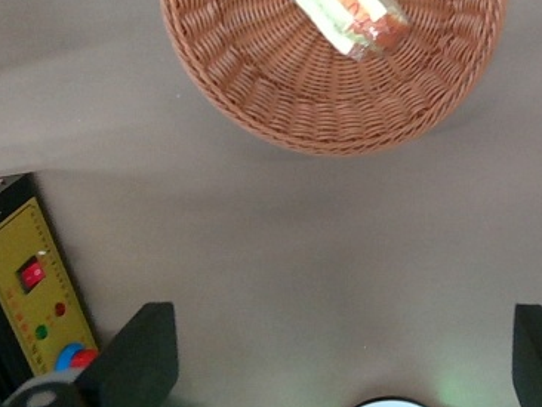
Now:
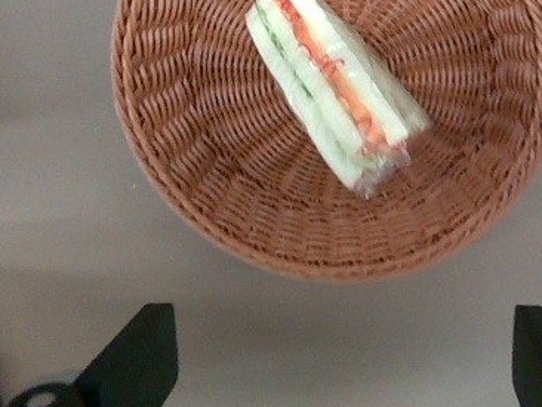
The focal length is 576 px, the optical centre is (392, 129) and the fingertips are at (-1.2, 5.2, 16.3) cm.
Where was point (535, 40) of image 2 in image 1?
out of view
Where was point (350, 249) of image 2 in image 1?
[352, 130]
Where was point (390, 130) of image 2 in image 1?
[373, 10]
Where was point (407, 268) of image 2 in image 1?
[398, 140]
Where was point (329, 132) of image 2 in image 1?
[328, 17]
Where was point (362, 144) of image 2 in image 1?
[353, 21]
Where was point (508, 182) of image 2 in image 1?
[472, 64]
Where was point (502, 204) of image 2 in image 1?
[469, 83]
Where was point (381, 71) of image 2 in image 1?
out of view
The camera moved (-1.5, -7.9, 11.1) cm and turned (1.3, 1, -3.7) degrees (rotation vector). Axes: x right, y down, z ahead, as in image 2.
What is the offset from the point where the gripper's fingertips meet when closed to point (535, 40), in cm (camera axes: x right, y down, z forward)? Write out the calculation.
Same point in image 1: out of view, so can't triangulate
Estimated depth ≈ 37.0 cm
Right of the camera = (x - centre x) × depth / focal length = (535 - 392) × 37.0 / 576 = 9.2 cm
Down from the camera = (y - centre y) × depth / focal length = (40 - 129) × 37.0 / 576 = -5.7 cm
From the fingertips = (right, down, depth) - fingertips = (9.2, -5.7, 37.0) - (-1.2, 5.2, 16.3) = (10.4, -10.9, 20.7) cm
Between the fingers? no
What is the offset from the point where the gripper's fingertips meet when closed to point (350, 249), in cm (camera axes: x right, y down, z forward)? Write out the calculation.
Same point in image 1: (352, 130)
Lens distortion: small
Without the rotation = (352, 130) rotated by (-1.3, -1, 3.7) degrees = (341, 140)
Shift in y = 140 - 249 = -109 px
Pixels from centre = 140 - 129 = 11 px
Depth = (focal length × move down - pixels from centre × move ahead) / shift = (576 × (-7.9) - 11 × 11.1) / (-109) = (-4550.4 - 122.1) / (-109) = -4672.5 / (-109) = 42.9 cm
Right of the camera = (x - centre x) × depth / focal length = (350 - 392) × 42.9 / 576 = -3.1 cm
Down from the camera = (y - centre y) × depth / focal length = (249 - 129) × 42.9 / 576 = 8.9 cm
From the fingertips = (right, down, depth) - fingertips = (-3.1, 8.9, 42.9) - (-1.2, 5.2, 16.3) = (-1.9, 3.7, 26.6) cm
Between the fingers? no
